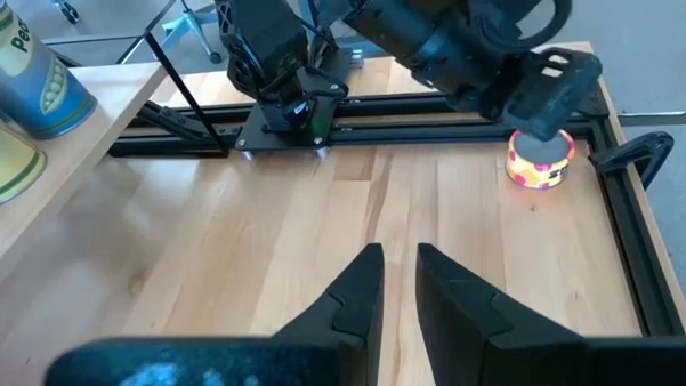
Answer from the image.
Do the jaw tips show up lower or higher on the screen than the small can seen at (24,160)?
Lower
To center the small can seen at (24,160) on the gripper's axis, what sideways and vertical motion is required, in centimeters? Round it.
Left: 30 cm; down: 2 cm
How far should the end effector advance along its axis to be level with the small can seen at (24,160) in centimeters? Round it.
20 cm
